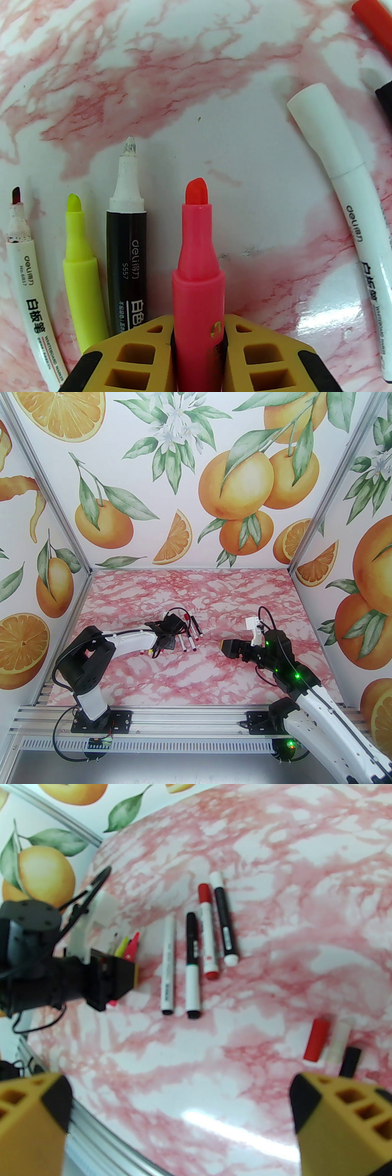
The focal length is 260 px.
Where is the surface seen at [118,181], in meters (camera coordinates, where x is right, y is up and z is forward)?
(-0.028, 0.005, 0.090)

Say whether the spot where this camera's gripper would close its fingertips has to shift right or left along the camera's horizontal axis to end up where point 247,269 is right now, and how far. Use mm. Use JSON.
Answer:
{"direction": "right", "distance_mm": 23}

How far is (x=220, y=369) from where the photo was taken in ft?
0.23

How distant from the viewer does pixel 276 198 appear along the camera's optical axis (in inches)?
3.53

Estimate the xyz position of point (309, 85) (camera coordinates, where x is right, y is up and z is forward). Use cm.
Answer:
(4.4, 4.3, 8.7)

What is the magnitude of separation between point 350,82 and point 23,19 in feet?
0.67

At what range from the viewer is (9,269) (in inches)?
4.38

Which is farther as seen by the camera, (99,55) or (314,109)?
(99,55)

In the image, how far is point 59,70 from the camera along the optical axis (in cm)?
10.4

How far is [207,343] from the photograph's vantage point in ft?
0.21

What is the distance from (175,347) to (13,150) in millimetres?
122

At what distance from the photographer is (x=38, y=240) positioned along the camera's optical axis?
10.6 cm

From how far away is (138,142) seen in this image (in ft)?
0.32

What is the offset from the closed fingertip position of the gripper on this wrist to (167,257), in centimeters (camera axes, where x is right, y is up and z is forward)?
(-0.7, 2.3, 0.5)

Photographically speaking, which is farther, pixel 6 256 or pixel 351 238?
pixel 6 256

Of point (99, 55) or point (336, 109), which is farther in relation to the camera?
point (99, 55)

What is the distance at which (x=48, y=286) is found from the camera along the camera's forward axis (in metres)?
0.11

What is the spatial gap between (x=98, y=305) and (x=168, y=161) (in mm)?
63

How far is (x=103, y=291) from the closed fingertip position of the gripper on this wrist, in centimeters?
3.6

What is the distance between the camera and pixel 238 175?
0.09 meters

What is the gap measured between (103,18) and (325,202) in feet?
0.44

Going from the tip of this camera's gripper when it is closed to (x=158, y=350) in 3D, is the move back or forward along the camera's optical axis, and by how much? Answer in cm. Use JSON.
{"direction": "back", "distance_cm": 2.5}

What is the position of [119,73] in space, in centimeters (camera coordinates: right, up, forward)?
(-3.3, 5.3, 9.9)

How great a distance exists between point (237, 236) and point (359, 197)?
0.153ft

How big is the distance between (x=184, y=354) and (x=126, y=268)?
36mm
